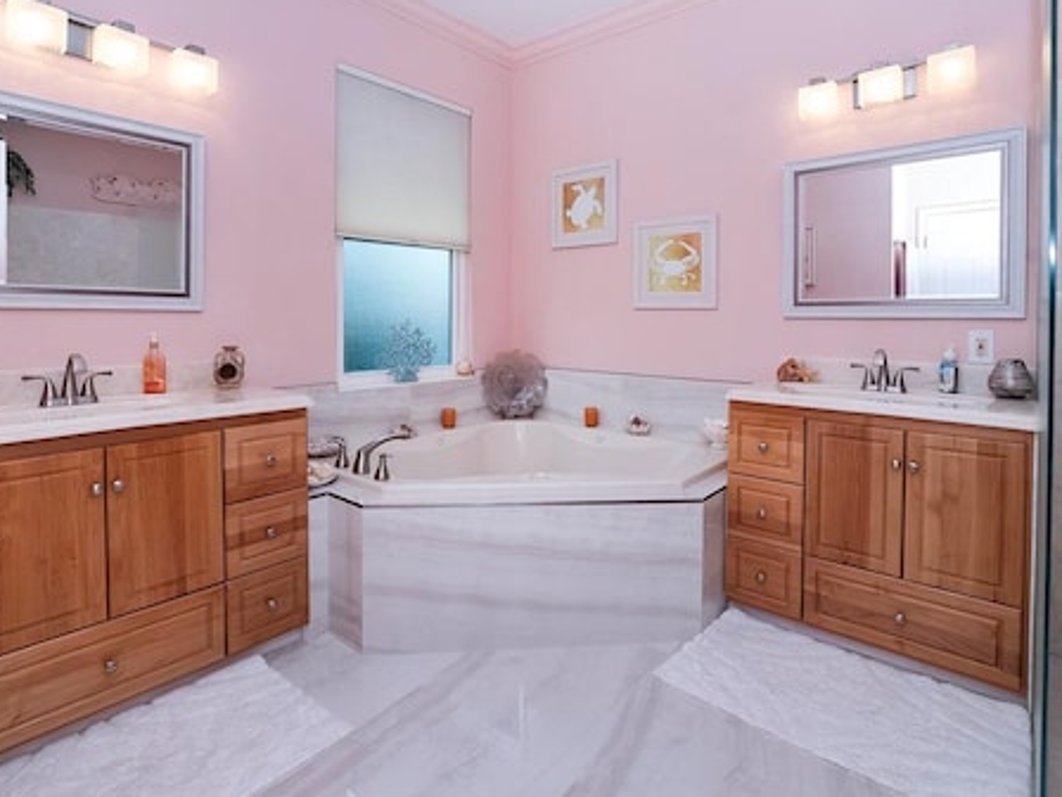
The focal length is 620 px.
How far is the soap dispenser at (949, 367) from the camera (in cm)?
229.5
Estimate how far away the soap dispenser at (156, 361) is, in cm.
223.4
